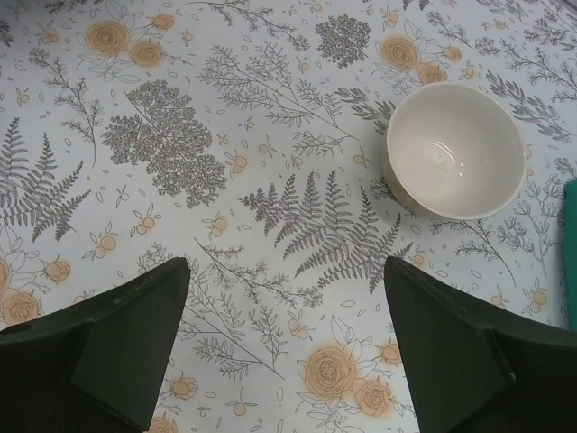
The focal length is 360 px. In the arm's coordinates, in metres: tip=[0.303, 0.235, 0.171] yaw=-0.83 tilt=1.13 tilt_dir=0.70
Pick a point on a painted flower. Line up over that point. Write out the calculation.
Painted flower: pixel (106, 36)
Spot straight below the gripper: (273, 289)
Error right in the picture ~ -0.163 m
Error up in the picture ~ 0.234 m
Picture right, in the arm's axes = (cos(yaw), sin(yaw)) = (cos(-0.83), sin(-0.83)) = (0.675, -0.738)
Picture up, in the arm's axes = (-sin(yaw), cos(yaw)) = (0.738, 0.675)
Move = error right * picture right + error up * picture up = -0.163 * (0.675, -0.738) + 0.234 * (0.738, 0.675) = (0.063, 0.278) m
Target = tip + move = (0.303, 0.235) + (0.063, 0.278) = (0.366, 0.513) m
Distance to move = sqrt(0.063**2 + 0.278**2) = 0.285 m
Lined up already (within 0.02 m)? 0.285 >= 0.02, so no
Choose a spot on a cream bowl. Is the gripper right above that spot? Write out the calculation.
Cream bowl: pixel (455, 155)
Spot straight below the gripper: (273, 289)
Error right in the picture ~ 0.171 m
Error up in the picture ~ 0.126 m
Picture right, in the arm's axes = (cos(yaw), sin(yaw)) = (cos(-0.83), sin(-0.83)) = (0.675, -0.738)
Picture up, in the arm's axes = (-sin(yaw), cos(yaw)) = (0.738, 0.675)
Move = error right * picture right + error up * picture up = 0.171 * (0.675, -0.738) + 0.126 * (0.738, 0.675) = (0.208, -0.041) m
Target = tip + move = (0.303, 0.235) + (0.208, -0.041) = (0.511, 0.194) m
Distance to move = sqrt(0.208**2 + (-0.041)**2) = 0.212 m
Lined up (within 0.02 m)? 0.212 >= 0.02, so no
